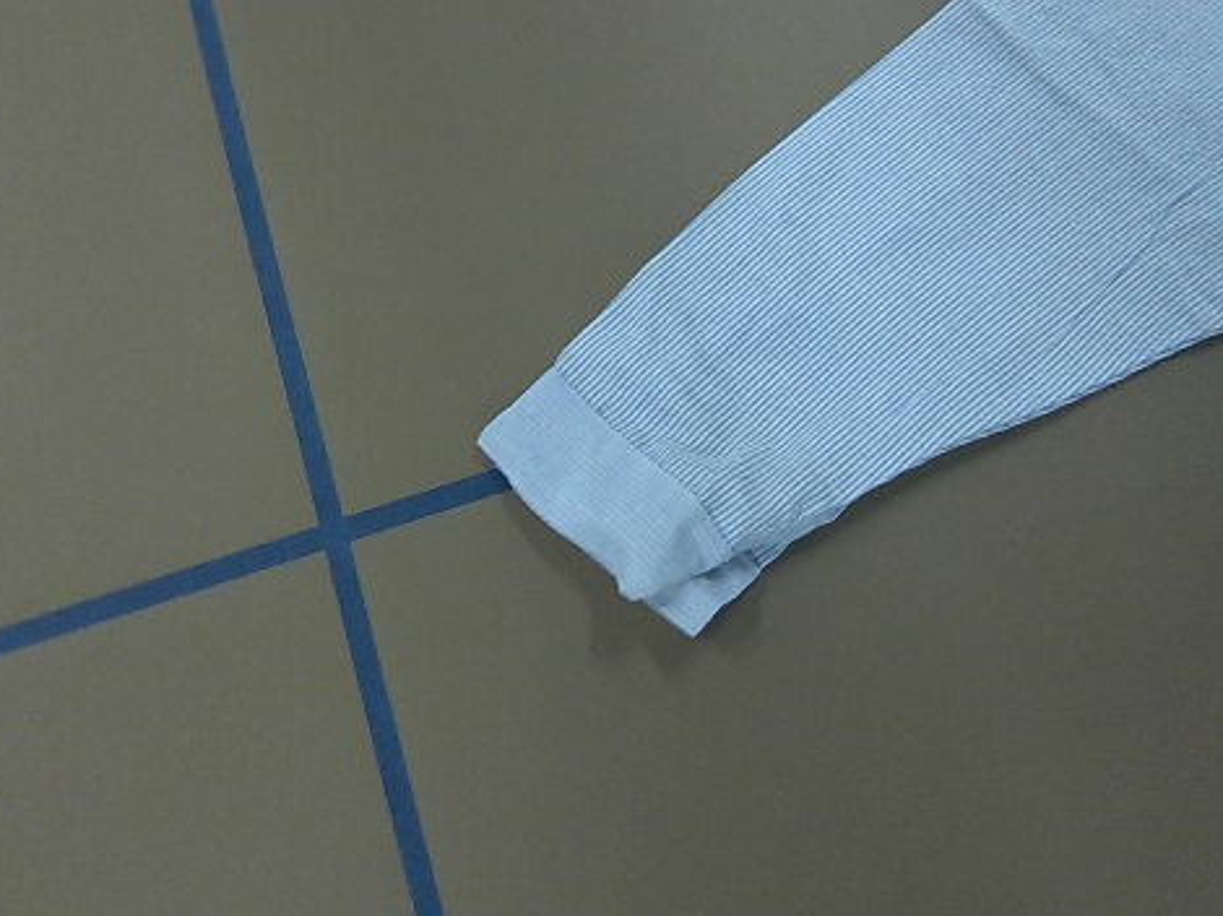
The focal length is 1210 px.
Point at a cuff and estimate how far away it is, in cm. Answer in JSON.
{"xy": [628, 500], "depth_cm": 45.9}
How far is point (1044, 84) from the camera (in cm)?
51.7
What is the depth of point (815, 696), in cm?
45.5
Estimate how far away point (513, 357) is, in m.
0.491
